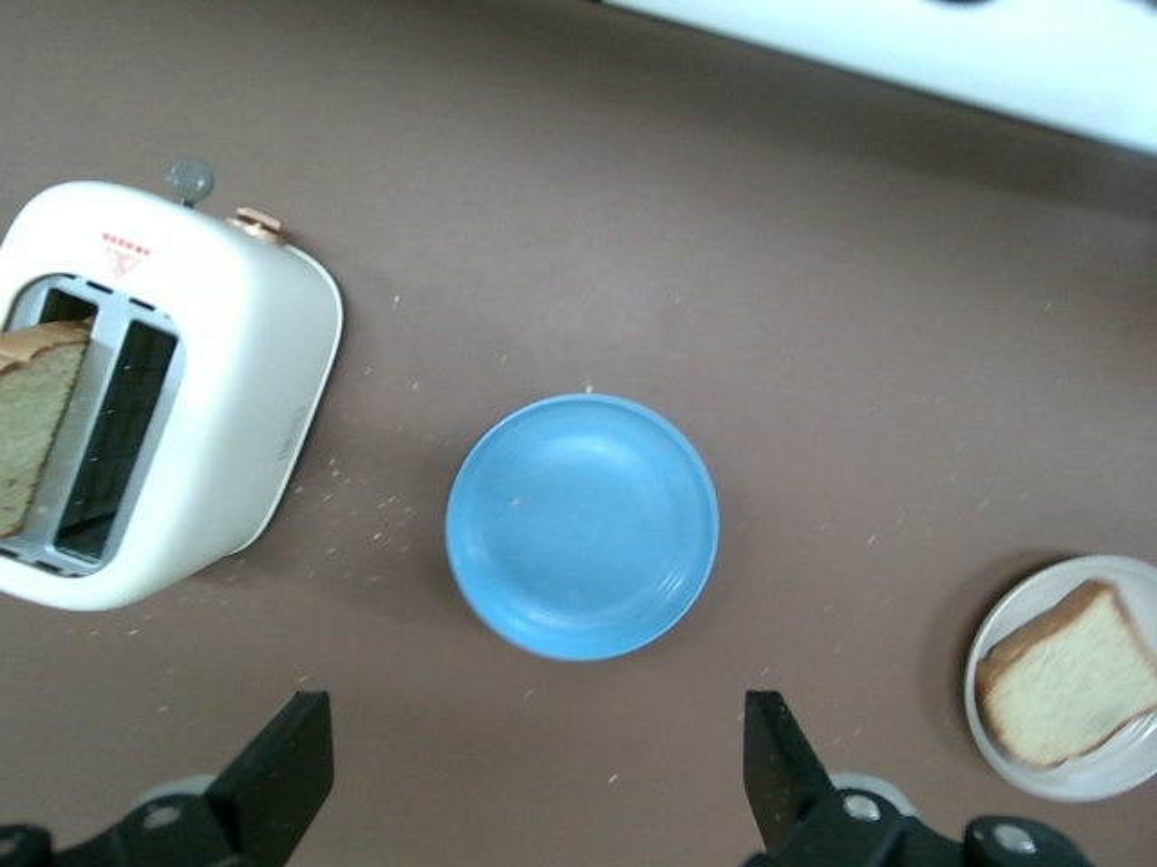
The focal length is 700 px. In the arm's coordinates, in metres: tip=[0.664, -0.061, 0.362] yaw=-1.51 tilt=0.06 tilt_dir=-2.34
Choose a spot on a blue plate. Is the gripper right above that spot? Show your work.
Blue plate: at (584, 510)
Spot straight below the gripper: (551, 461)
Offset right in the image ~ 0.024 m
Offset up in the image ~ -0.038 m
Image right, in the arm's axes = (cos(yaw), sin(yaw)) = (cos(-1.51), sin(-1.51)) = (0.061, -0.998)
Image up, in the arm's axes = (-sin(yaw), cos(yaw)) = (0.998, 0.061)
Move = offset right * image right + offset up * image up = 0.024 * (0.061, -0.998) + (-0.038) * (0.998, 0.061) = (-0.036, -0.026) m
Target = tip + move = (0.664, -0.061) + (-0.036, -0.026) = (0.628, -0.087) m
Distance to move = sqrt((-0.036)**2 + (-0.026)**2) = 0.044 m
Lined up (within 0.02 m)? 0.044 >= 0.02, so no
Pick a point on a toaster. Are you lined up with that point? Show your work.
Toaster: at (214, 335)
Spot straight below the gripper: (551, 461)
Offset right in the image ~ -0.168 m
Offset up in the image ~ 0.094 m
Image right, in the arm's axes = (cos(yaw), sin(yaw)) = (cos(-1.51), sin(-1.51)) = (0.061, -0.998)
Image up, in the arm's axes = (-sin(yaw), cos(yaw)) = (0.998, 0.061)
Move = offset right * image right + offset up * image up = -0.168 * (0.061, -0.998) + 0.094 * (0.998, 0.061) = (0.084, 0.173) m
Target = tip + move = (0.664, -0.061) + (0.084, 0.173) = (0.748, 0.112) m
Distance to move = sqrt(0.084**2 + 0.173**2) = 0.192 m
Lined up (within 0.02 m)? 0.192 >= 0.02, so no
